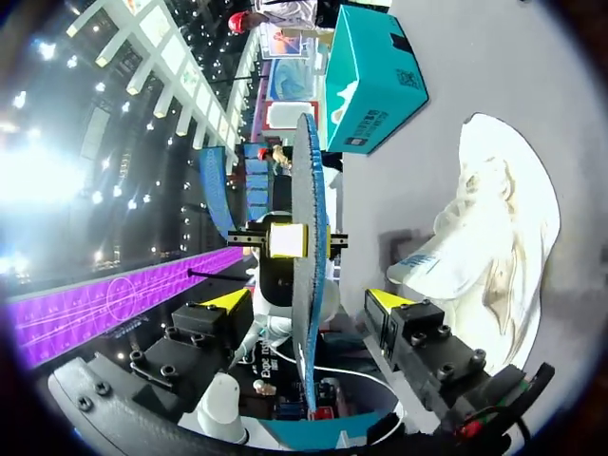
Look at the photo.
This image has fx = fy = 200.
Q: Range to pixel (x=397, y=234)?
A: I'd estimate 17.0 inches.
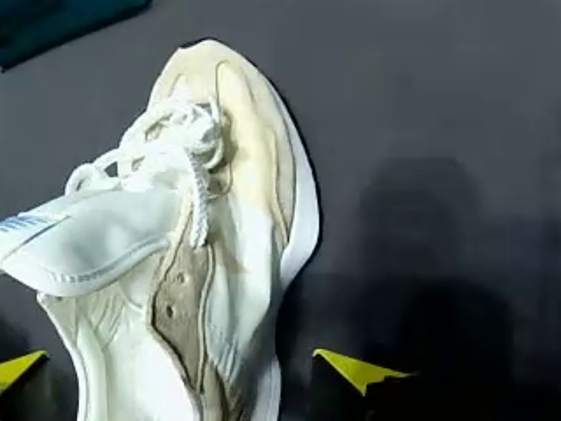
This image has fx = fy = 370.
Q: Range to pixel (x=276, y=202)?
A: I'd estimate 7.6 inches.
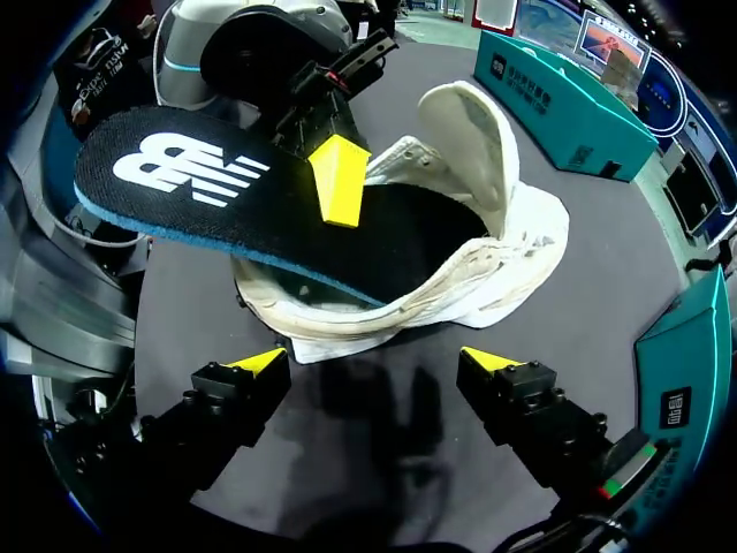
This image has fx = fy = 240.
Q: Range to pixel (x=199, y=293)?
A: I'd estimate 8.4 inches.
